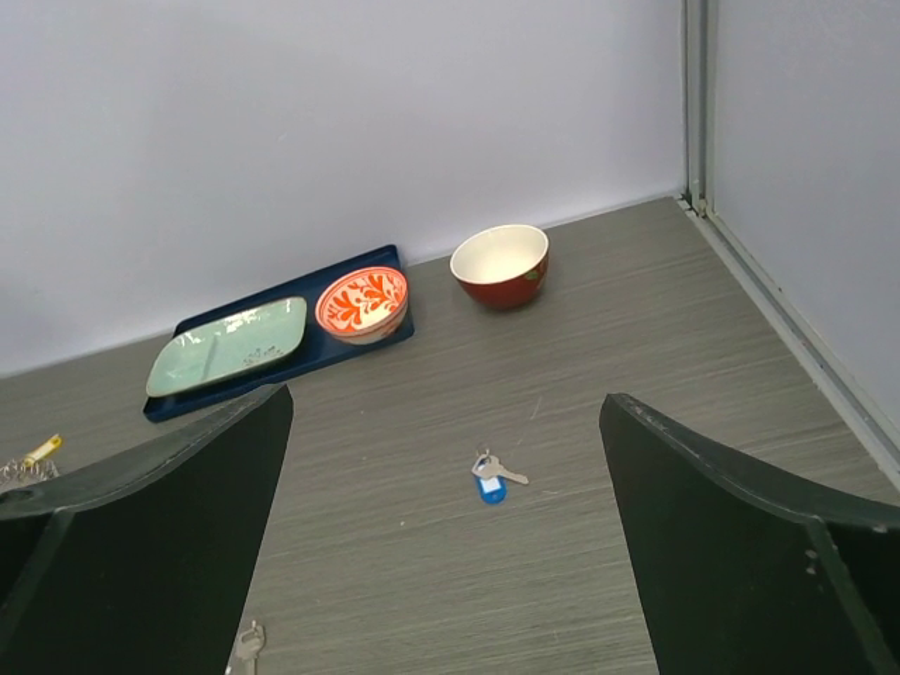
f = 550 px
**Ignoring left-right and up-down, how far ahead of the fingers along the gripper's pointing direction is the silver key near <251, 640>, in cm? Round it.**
1 centimeter.

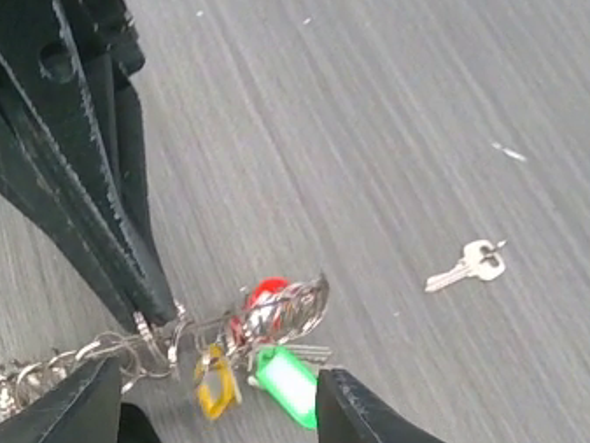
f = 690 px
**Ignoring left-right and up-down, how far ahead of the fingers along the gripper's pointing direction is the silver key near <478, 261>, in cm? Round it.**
19 centimeters.

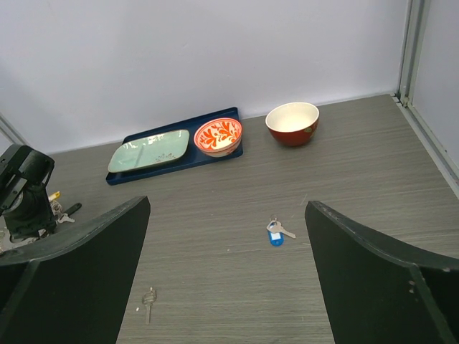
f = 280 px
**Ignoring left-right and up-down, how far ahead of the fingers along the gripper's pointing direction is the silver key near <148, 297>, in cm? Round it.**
5 centimeters.

